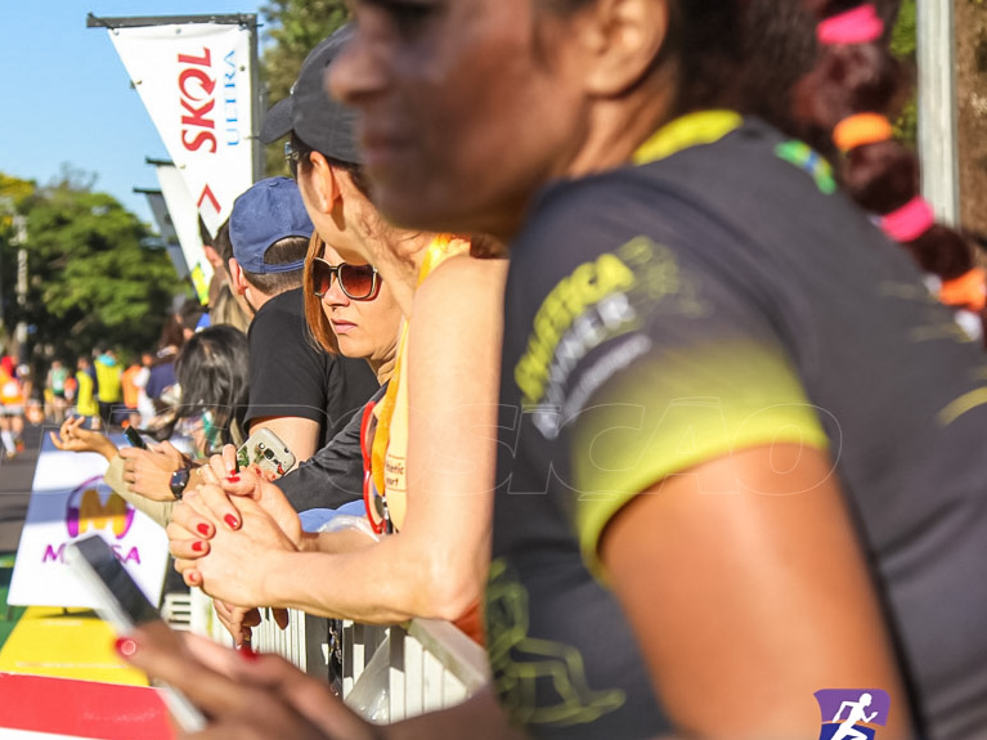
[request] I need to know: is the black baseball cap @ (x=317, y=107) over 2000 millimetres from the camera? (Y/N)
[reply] Y.
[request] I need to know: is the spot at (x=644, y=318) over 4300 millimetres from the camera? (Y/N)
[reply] N.
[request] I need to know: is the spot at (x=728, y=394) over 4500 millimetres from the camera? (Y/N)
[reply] N.
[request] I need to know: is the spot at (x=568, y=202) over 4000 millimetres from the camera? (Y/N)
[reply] N.
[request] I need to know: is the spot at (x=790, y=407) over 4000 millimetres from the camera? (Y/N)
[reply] N.
